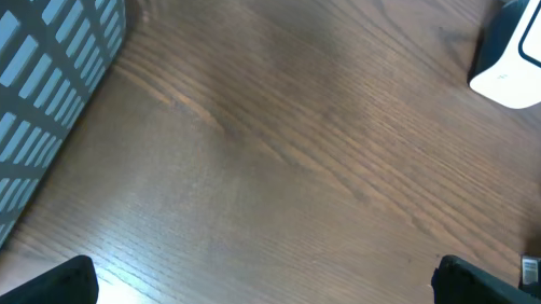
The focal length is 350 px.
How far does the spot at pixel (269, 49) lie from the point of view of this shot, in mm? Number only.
402
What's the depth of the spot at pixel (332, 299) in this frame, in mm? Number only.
377
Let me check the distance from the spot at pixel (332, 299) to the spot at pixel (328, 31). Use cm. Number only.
31
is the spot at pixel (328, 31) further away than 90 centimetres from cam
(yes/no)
no
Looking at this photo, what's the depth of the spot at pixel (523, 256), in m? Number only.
0.44
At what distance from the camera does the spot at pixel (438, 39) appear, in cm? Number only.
46
